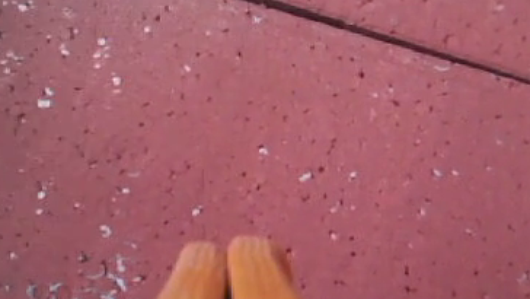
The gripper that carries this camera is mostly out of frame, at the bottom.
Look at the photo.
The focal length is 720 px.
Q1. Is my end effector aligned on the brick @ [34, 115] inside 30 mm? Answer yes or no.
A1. No.

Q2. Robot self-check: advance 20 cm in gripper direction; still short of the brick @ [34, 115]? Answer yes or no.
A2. No.

